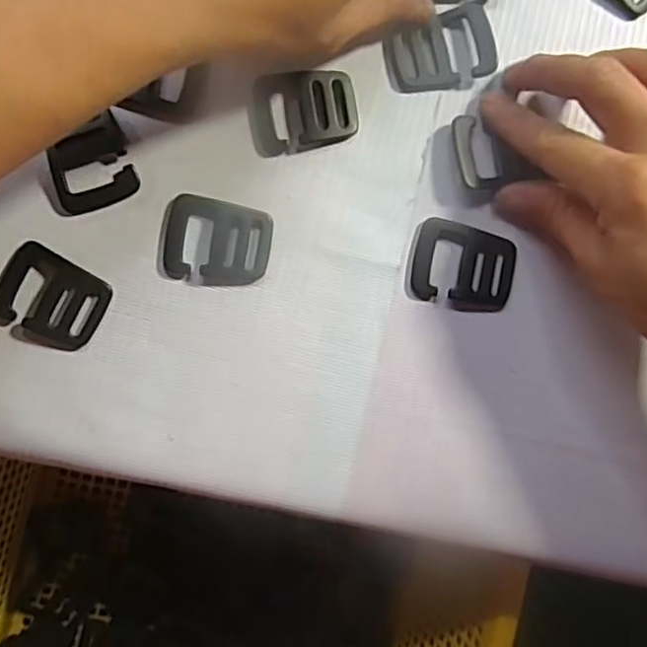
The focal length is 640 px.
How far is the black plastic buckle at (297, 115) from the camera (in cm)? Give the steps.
Opposite edges: (248, 114), (358, 114)
Actual span ≈ 4.6 cm
Apparent span = 358 − 248 = 110 px
Depth = focal length × actual span ÷ apparent span = 640 × 4.6 ÷ 110 = 26.8 cm
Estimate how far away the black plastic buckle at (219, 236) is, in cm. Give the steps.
Opposite edges: (160, 240), (272, 240)
Actual span ≈ 4.6 cm
Apparent span = 272 − 160 = 112 px
Depth = focal length × actual span ÷ apparent span = 640 × 4.6 ÷ 112 = 26.3 cm
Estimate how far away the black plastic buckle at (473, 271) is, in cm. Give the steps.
Opposite edges: (410, 255), (513, 281)
Actual span ≈ 4.5 cm
Apparent span = √((513 − 410)² + (281 − 255)²) = 106 px
Depth = focal length × actual span ÷ apparent span = 640 × 4.5 ÷ 106 = 27.2 cm
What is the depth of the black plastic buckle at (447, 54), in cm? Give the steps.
Opposite edges: (387, 77), (493, 35)
Actual span ≈ 4.9 cm
Apparent span = √((493 − 387)² + (77 − 35)²) = 114 px
Depth = focal length × actual span ÷ apparent span = 640 × 4.9 ÷ 114 = 27.5 cm
